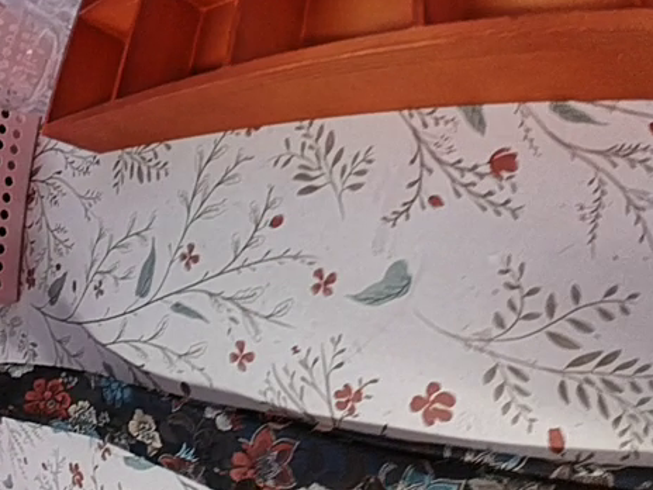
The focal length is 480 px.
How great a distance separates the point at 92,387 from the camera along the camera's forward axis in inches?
9.56

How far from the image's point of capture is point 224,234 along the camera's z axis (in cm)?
23.6

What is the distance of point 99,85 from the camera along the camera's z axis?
301mm

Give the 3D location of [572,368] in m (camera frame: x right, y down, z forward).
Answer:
(0.085, 0.042, 0.147)

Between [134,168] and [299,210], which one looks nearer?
[299,210]

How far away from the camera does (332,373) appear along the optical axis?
7.58 inches

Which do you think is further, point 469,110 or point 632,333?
point 469,110

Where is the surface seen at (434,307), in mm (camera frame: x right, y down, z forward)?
(40, 23, 176)

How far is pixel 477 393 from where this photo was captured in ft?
0.53

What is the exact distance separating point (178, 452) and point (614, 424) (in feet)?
0.62

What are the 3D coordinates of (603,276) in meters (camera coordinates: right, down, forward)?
(0.095, 0.011, 0.147)

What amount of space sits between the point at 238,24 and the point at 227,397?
6.70 inches

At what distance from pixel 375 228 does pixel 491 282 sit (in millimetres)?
53

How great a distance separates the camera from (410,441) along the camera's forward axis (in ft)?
0.56

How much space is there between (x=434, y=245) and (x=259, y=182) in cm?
9.3

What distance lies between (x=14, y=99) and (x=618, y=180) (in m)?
0.38

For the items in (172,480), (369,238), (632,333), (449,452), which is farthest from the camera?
(172,480)

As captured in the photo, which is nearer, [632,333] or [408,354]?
[632,333]

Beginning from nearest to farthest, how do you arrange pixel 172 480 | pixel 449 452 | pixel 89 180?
pixel 449 452
pixel 172 480
pixel 89 180

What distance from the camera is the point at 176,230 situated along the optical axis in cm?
25.5

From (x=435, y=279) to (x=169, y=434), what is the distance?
14.7 cm

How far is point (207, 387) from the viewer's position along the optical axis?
0.23 meters

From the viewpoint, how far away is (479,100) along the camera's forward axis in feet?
0.58
